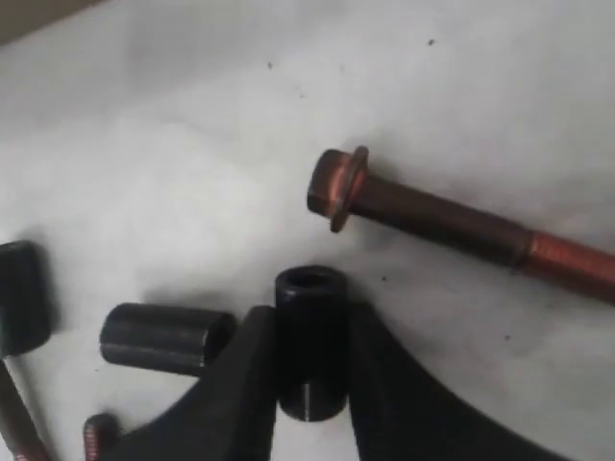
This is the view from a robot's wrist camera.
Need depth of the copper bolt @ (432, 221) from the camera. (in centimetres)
roughly 10.3 centimetres
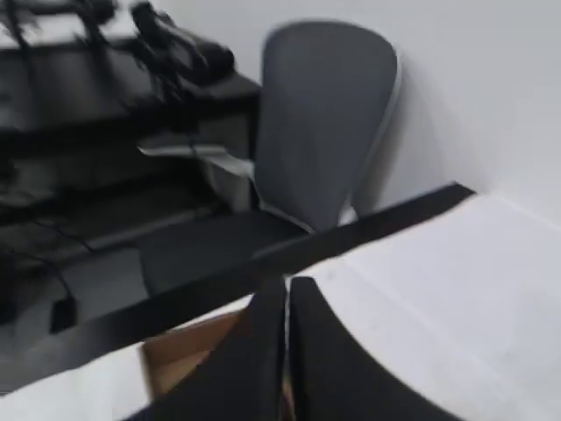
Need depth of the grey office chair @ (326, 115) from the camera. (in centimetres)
roughly 103.9 centimetres
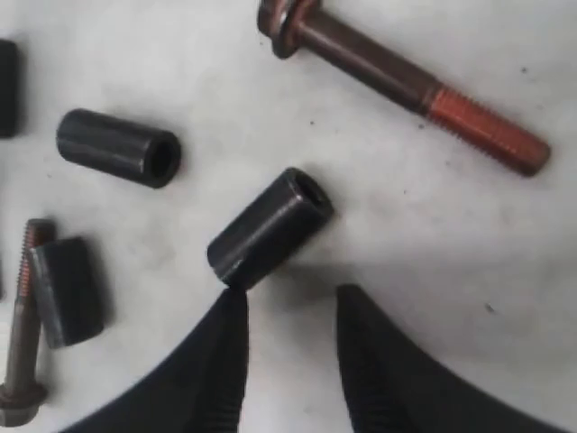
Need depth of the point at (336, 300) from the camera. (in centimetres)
roughly 12.2 centimetres
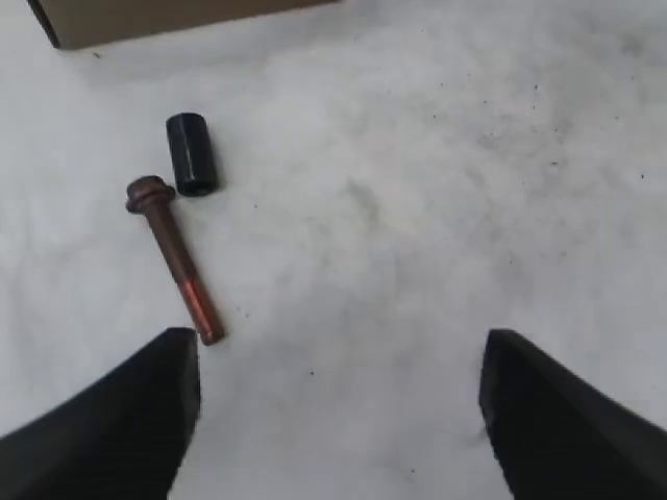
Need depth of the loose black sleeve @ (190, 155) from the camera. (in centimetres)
roughly 21.6 centimetres
